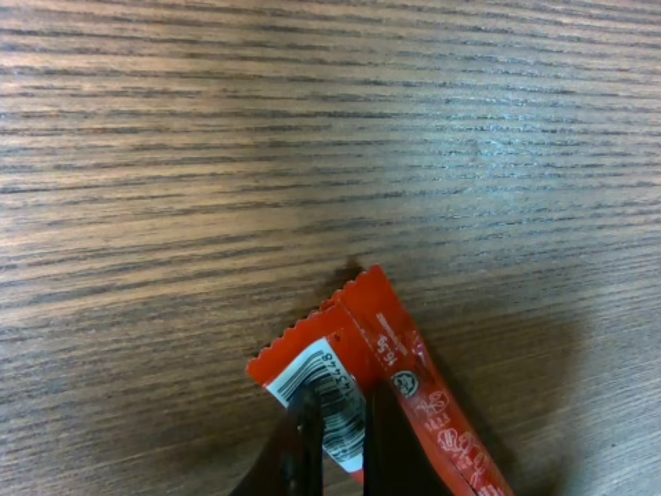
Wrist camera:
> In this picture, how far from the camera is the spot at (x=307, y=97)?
0.079 meters
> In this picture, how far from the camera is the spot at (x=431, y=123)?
0.090 meters
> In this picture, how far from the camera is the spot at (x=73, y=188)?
0.070 meters
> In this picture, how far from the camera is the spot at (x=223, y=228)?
0.080 meters
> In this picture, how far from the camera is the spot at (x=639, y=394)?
0.151 meters
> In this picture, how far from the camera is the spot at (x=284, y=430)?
0.074 meters
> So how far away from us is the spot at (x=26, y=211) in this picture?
0.068 meters
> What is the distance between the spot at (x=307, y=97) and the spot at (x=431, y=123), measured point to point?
0.027 meters
